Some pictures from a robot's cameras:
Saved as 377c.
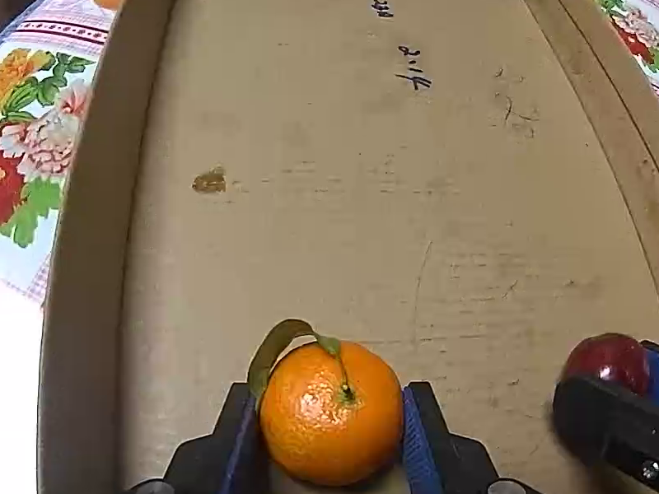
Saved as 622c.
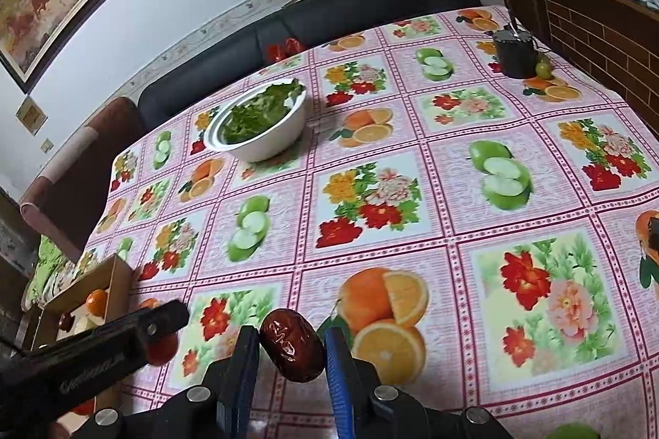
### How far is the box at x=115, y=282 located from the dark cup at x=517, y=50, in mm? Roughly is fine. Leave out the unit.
569

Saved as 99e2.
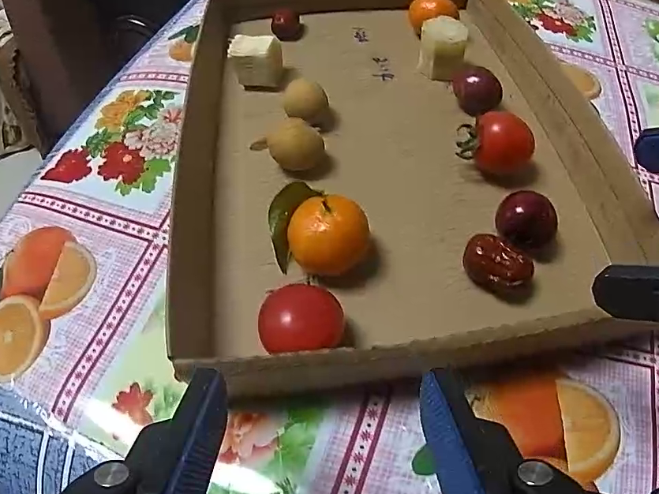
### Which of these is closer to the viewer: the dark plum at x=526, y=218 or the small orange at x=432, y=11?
dark plum

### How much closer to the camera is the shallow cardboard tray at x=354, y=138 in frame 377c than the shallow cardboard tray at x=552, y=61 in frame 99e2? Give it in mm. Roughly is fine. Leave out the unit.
74

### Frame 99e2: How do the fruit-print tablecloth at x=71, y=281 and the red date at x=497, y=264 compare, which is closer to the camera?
red date

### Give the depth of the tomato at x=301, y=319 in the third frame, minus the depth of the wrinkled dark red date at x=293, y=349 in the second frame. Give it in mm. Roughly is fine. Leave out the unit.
56

